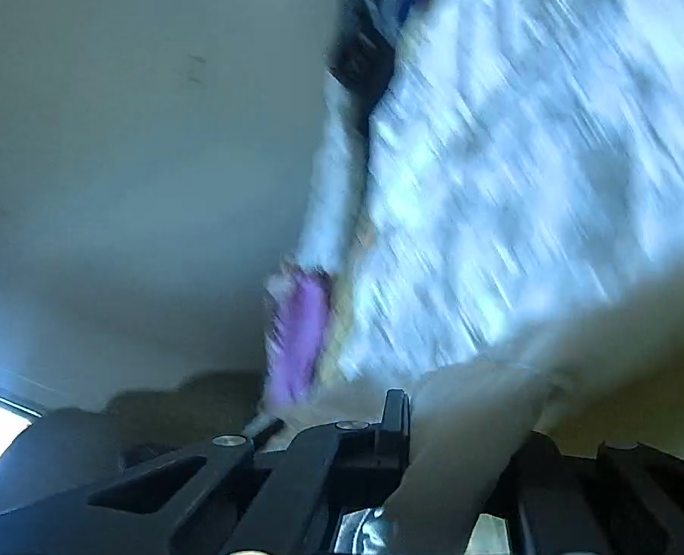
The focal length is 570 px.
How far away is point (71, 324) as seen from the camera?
8.143 feet

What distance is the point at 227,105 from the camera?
2.296m

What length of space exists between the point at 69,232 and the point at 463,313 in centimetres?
243.8

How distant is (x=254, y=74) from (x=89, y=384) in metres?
1.650

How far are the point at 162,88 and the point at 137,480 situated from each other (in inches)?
96.25

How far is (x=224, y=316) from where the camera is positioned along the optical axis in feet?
8.307

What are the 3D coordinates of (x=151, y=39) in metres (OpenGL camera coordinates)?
(-0.843, 1.006, -2.185)

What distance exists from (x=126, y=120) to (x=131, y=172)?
0.229m

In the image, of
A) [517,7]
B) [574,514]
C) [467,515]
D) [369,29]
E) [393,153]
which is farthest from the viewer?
[369,29]

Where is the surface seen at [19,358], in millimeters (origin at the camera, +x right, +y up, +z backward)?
(-1638, -405, -2502)

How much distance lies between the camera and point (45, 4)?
2.071 meters

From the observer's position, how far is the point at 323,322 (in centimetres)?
108.4

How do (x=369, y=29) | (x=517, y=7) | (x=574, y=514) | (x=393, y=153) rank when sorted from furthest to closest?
1. (x=369, y=29)
2. (x=393, y=153)
3. (x=517, y=7)
4. (x=574, y=514)

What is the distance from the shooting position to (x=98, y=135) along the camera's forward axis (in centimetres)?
228.1

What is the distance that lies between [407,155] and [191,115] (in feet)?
6.552

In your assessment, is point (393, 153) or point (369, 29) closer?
point (393, 153)

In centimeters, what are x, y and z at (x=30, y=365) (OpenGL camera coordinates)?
(-157.6, -43.8, -251.6)

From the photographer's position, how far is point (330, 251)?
1.173 metres

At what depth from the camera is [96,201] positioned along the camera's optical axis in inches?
92.79

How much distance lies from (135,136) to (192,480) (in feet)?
8.116

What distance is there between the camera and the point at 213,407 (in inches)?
84.03

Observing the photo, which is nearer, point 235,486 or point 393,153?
point 235,486

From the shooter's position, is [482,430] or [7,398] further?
[7,398]
